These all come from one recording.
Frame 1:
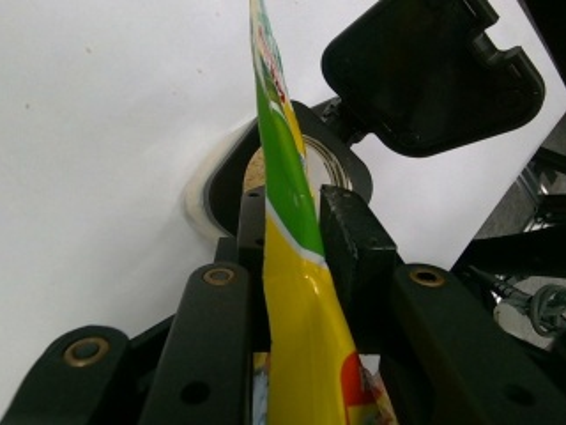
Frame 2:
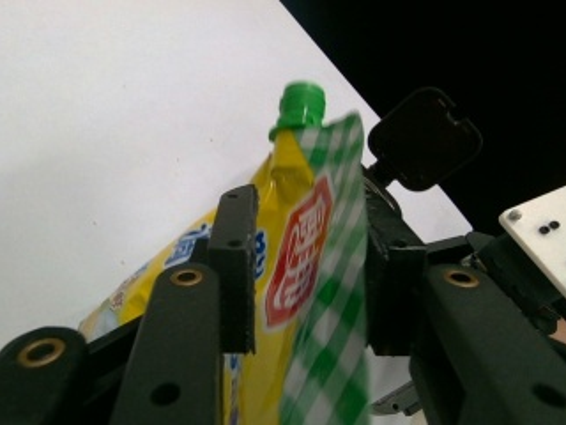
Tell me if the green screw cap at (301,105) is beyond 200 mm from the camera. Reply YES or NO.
NO
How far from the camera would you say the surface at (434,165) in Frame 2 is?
about 333 mm
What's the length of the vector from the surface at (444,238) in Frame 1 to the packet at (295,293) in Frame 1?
about 298 mm
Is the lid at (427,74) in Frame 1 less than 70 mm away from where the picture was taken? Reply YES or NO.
NO
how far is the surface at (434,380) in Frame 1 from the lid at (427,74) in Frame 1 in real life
about 134 mm
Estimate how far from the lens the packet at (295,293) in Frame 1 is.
about 76 mm
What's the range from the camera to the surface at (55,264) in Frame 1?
about 215 mm
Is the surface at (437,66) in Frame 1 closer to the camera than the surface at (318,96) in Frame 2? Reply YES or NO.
NO
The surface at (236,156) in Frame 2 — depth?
about 371 mm
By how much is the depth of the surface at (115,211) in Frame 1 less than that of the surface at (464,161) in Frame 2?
96 mm
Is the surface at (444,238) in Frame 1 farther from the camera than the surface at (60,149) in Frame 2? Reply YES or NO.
YES
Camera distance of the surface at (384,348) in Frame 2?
about 85 mm
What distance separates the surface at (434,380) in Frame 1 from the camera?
about 59 mm
